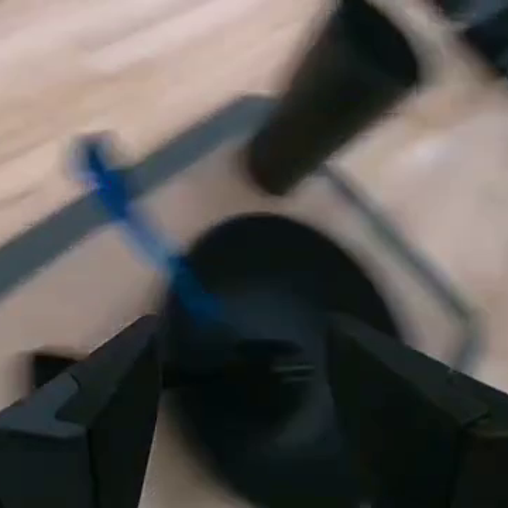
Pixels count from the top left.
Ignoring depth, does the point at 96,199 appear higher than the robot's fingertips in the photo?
Yes.
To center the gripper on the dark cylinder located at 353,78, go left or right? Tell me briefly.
The dark cylinder located at 353,78? right.
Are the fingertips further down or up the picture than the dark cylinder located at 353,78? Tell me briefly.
In the picture, the fingertips appear further down.
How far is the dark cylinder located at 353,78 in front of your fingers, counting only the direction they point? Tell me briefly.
17.3 centimetres more.
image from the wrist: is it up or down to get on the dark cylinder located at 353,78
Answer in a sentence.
Head up to aim at the dark cylinder located at 353,78.
